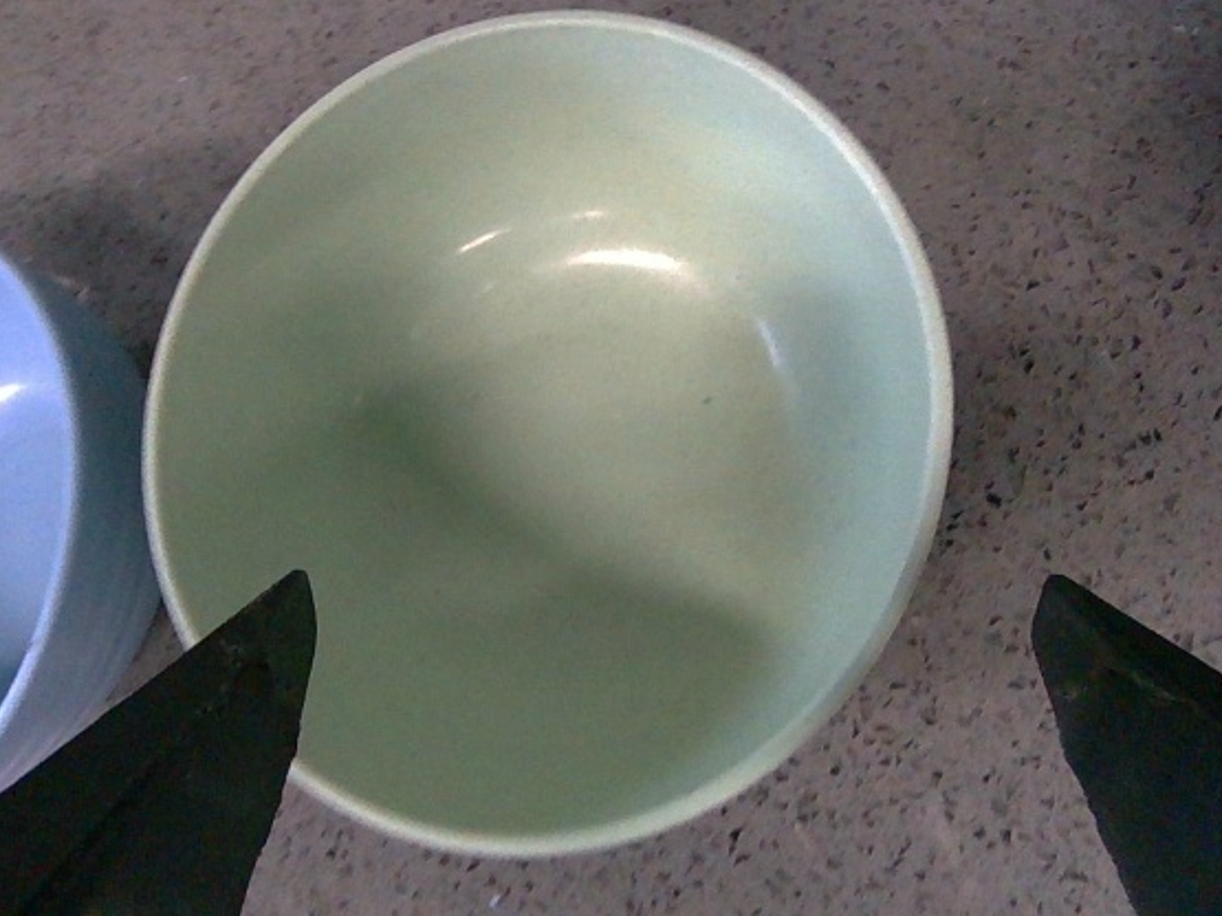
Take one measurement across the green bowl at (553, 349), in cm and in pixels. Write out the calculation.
Actual size ≈ 12.0 cm
Opposite edges: (305, 116), (798, 745)
Size in the image = √((798 - 305)² + (745 - 116)²) = 799 px
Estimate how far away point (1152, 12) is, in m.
0.168
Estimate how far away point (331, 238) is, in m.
0.159
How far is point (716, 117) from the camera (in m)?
0.134
